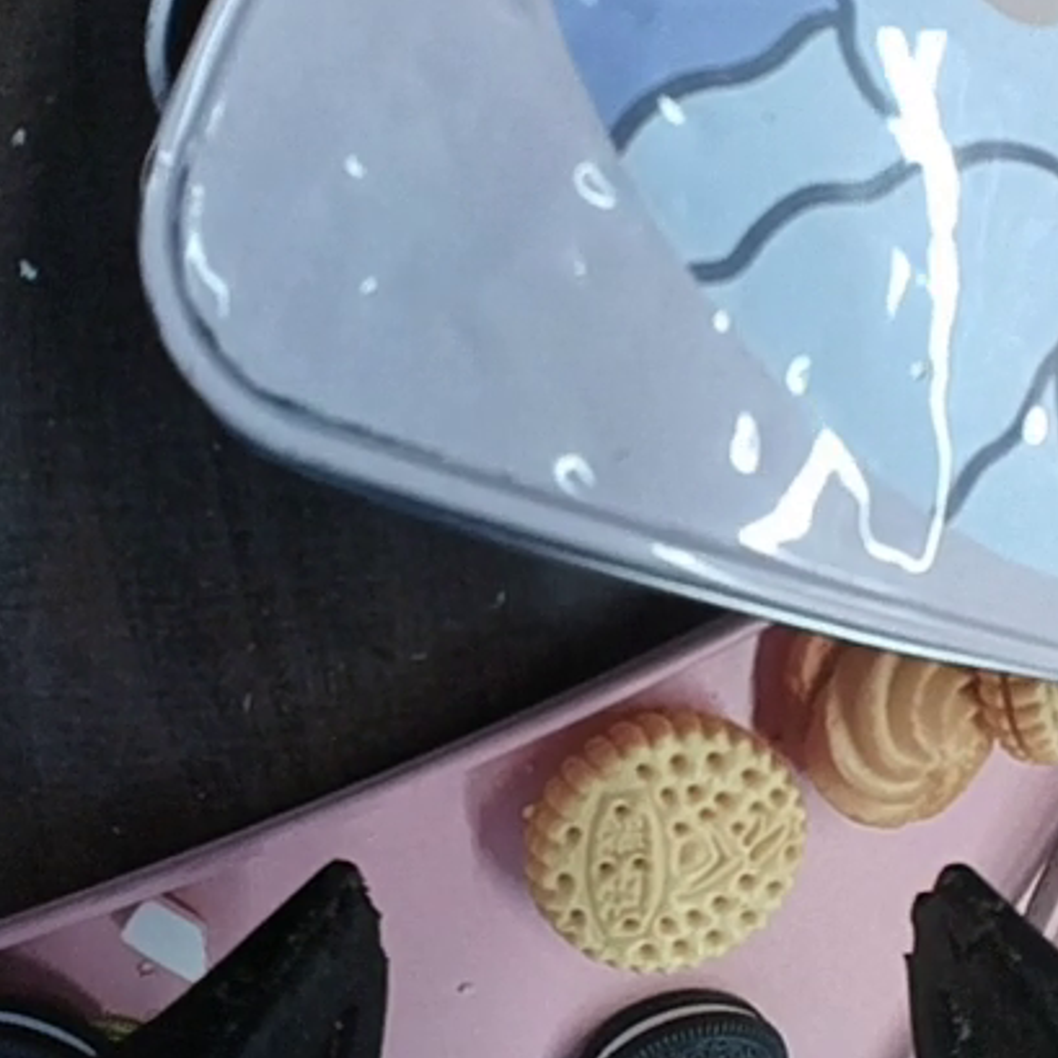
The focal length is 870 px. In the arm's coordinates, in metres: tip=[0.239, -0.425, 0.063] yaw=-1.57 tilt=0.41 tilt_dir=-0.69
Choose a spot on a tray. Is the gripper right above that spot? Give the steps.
Tray: pixel (487, 984)
Where the gripper would land: (585, 789)
Offset right in the image ~ -0.016 m
Offset up in the image ~ -0.052 m
Image right, in the arm's axes = (cos(yaw), sin(yaw)) = (cos(-1.57), sin(-1.57)) = (0.001, -1.000)
Image up, in the arm's axes = (-sin(yaw), cos(yaw)) = (1.000, 0.001)
Move = offset right * image right + offset up * image up = -0.016 * (0.001, -1.000) + (-0.052) * (1.000, 0.001) = (-0.052, 0.016) m
Goal = tip + move = (0.239, -0.425) + (-0.052, 0.016) = (0.187, -0.409) m
Length of the move = sqrt((-0.052)**2 + 0.016**2) = 0.054 m
Lined up (within 0.02 m)? 0.054 >= 0.02, so no
